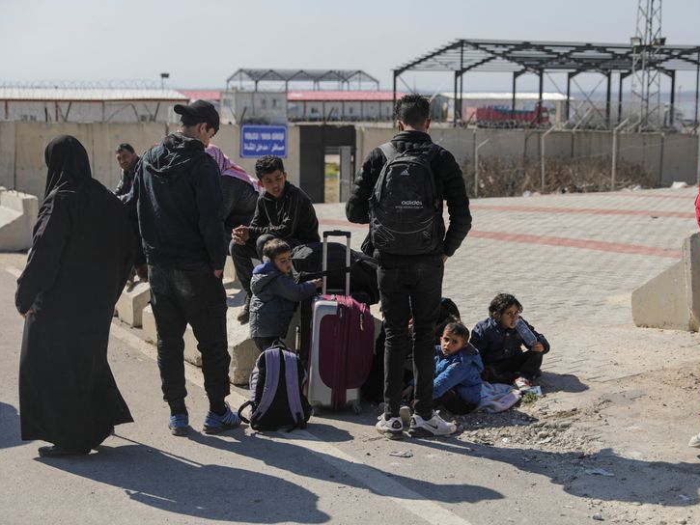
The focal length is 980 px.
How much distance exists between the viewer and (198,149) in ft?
19.1

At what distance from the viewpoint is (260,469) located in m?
5.28

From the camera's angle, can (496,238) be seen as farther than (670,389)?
Yes

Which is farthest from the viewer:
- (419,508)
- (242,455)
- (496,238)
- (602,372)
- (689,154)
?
(689,154)

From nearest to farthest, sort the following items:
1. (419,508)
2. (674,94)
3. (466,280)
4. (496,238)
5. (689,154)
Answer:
(419,508) → (466,280) → (496,238) → (689,154) → (674,94)

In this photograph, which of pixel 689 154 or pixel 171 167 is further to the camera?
pixel 689 154

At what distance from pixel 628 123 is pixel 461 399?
31494 millimetres

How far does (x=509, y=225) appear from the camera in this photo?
1725 centimetres

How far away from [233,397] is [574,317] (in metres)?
3.60

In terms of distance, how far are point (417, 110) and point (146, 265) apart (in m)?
1.96

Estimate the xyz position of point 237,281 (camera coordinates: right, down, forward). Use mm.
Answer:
(-1096, 183, 9505)

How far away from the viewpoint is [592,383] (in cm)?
654

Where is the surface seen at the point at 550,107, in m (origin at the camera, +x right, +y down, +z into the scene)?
(13.01, -10.04, 63.38)

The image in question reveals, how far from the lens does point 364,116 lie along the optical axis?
7075cm

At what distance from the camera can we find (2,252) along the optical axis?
1554 cm

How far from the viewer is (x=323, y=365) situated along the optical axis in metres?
6.24

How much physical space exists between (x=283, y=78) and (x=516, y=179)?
5073 cm

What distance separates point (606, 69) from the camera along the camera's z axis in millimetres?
43980

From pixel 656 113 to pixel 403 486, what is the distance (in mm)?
33301

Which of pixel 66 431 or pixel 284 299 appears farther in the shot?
pixel 284 299

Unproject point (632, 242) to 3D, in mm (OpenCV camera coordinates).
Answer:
(4162, -291, 14388)

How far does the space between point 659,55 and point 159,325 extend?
116 ft

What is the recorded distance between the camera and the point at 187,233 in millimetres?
5735
